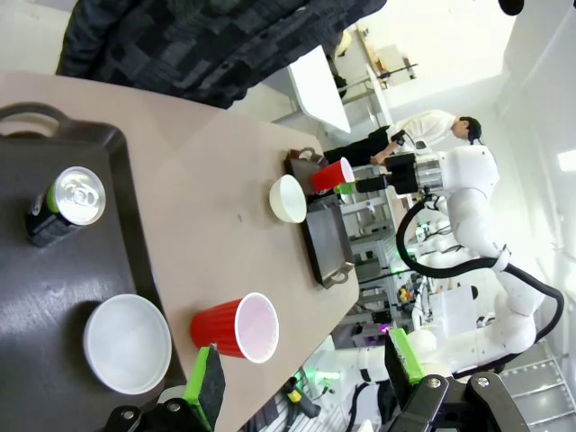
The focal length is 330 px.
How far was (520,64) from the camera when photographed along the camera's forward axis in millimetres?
2766

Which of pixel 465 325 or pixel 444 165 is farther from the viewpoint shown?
pixel 465 325

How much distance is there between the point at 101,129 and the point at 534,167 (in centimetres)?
445.4

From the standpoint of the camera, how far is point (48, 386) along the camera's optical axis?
249mm

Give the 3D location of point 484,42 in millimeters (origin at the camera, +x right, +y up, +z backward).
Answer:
(2582, 2334, -3268)

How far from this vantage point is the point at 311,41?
561mm

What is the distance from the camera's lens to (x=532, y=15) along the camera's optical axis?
2102mm

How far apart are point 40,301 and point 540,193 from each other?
456.3cm

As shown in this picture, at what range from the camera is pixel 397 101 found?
4.10 metres

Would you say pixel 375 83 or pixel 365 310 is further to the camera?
pixel 375 83

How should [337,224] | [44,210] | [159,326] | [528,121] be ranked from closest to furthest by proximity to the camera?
[44,210] < [159,326] < [337,224] < [528,121]

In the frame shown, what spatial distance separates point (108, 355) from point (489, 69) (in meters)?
4.61

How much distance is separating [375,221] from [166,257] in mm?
3408

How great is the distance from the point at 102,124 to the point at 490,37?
463.9 centimetres

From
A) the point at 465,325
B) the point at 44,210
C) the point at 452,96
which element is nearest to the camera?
the point at 44,210

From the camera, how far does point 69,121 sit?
1.078 ft

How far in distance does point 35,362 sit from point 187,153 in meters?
0.41

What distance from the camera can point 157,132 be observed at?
49.6 centimetres

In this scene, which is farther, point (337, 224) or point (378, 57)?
point (378, 57)

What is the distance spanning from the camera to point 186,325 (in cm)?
45.8

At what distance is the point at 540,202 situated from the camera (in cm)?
325.9

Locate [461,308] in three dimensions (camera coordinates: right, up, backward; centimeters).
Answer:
(139.7, -70.1, -231.0)

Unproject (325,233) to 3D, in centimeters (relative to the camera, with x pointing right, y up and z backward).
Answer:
(11.5, -3.8, -98.5)
